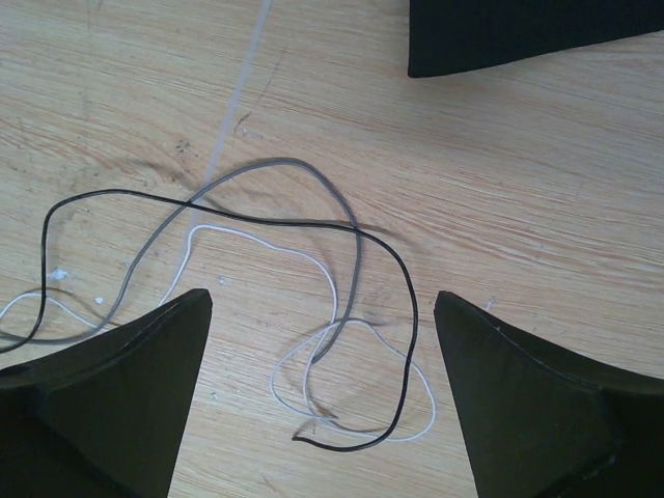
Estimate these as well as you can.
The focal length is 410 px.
Q: What distance is the spot at (517, 266) from the camera at? A rough figure will do. Reply in plain English.
A: Roughly 10 inches.
Q: Let me know the depth of the spot at (70, 387). A rough figure will do. Reply in plain English.
A: About 3 inches from the camera.
Q: Range to the spot at (362, 160)? A rough figure will do. Reply in plain English.
A: I'd estimate 10 inches.
Q: Would you say the spot at (385, 52) lies more than 20 inches from where the camera is? (Y/N)
A: N
Q: Tell me the distance from the camera to the spot at (89, 217). A rough figure will do. Reply in plain English.
A: It's 11 inches away.
Q: depth of the spot at (171, 58)
A rough figure will do. Reply in plain English.
A: Roughly 10 inches.
